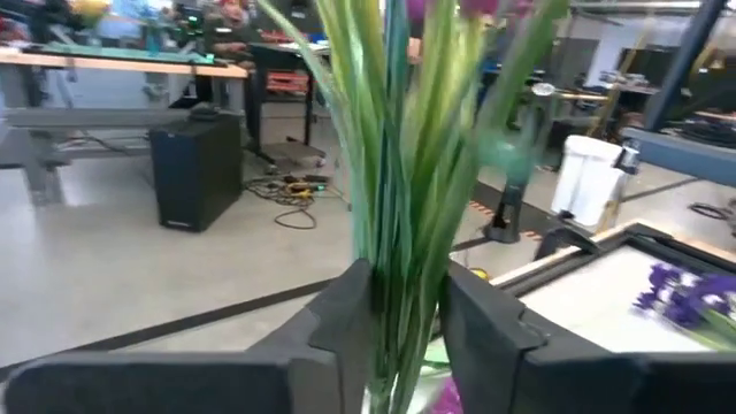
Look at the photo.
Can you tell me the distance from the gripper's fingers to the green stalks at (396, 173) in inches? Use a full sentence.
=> The distance from the fingertips to the green stalks at (396, 173) is 1.3 inches.
